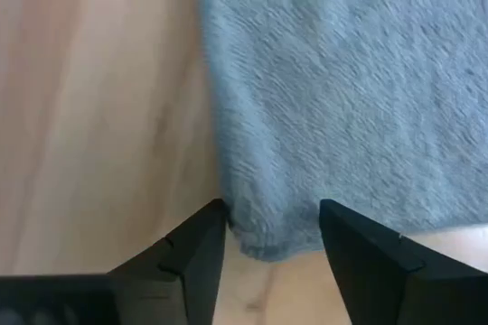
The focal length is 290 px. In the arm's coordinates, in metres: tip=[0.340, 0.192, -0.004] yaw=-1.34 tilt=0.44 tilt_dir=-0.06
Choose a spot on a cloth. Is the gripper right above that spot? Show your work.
Cloth: pixel (379, 91)
Spot straight below the gripper: (282, 213)
Error right in the picture: about 0.041 m
Error up in the picture: about 0.049 m
Picture right, in the arm's axes = (cos(yaw), sin(yaw)) = (cos(-1.34), sin(-1.34)) = (0.229, -0.973)
Picture up, in the arm's axes = (-sin(yaw), cos(yaw)) = (0.973, 0.229)
Move = error right * picture right + error up * picture up = 0.041 * (0.229, -0.973) + 0.049 * (0.973, 0.229) = (0.057, -0.029) m
Target = tip + move = (0.340, 0.192) + (0.057, -0.029) = (0.397, 0.163) m
Length of the move = sqrt(0.057^2 + (-0.029)^2) = 0.064 m
Lined up (within 0.02 m)? 0.064 >= 0.02, so no
